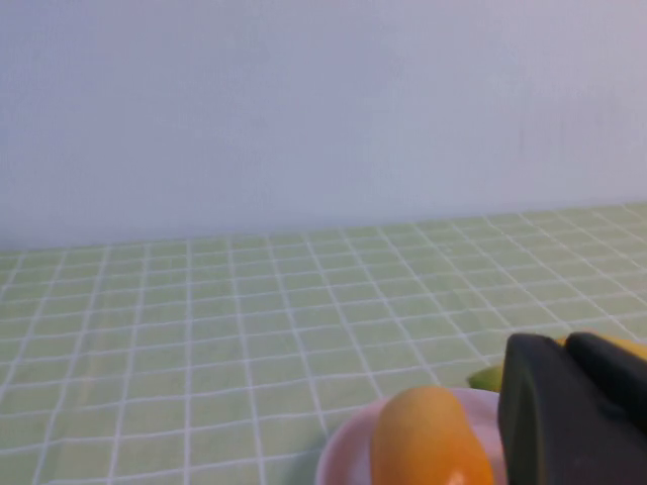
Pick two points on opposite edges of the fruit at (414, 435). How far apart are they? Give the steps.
Real span ≈ 5.7 cm
Edges: (372, 435), (475, 435)
Span in pixels = 475 - 372 = 103 px
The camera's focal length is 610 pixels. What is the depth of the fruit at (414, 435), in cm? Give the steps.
Depth = focal length × real span / span in pixels = 610 × 5.7 / 103 = 33.8 cm
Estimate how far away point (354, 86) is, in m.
0.693
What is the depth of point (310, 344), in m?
0.531
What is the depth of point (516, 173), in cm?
77.0
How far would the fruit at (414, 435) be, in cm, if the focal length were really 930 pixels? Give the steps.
Depth = focal length × real span / span in pixels = 930 × 5.7 / 103 = 51.5 cm
